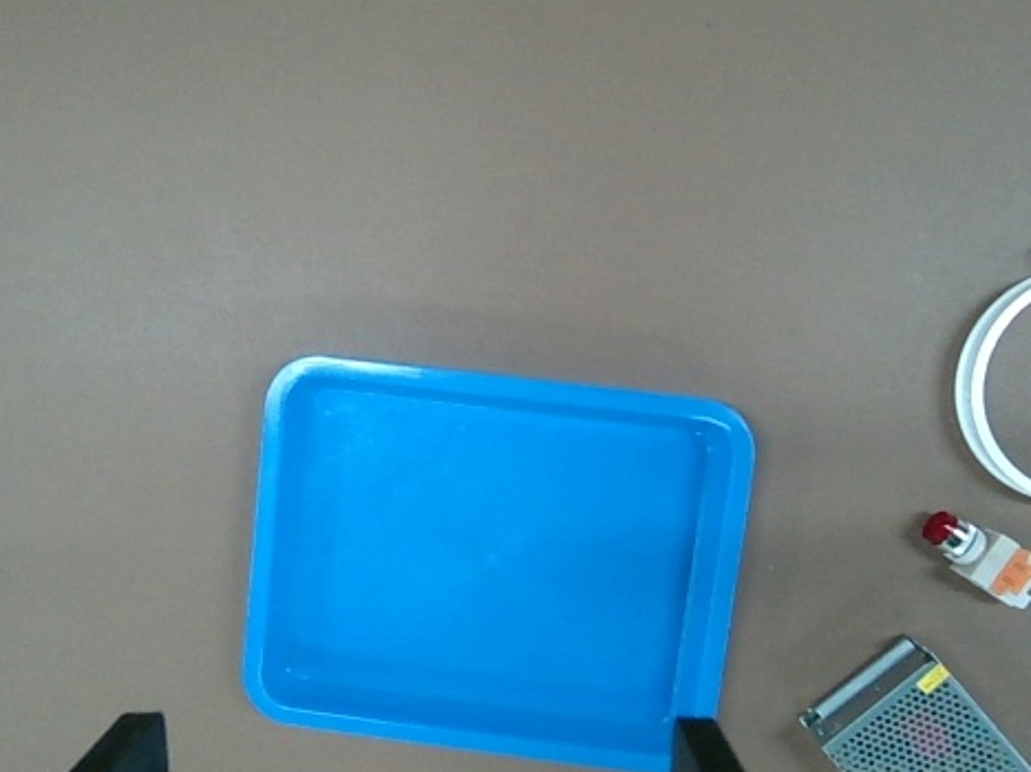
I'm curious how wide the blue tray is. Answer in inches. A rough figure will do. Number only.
13
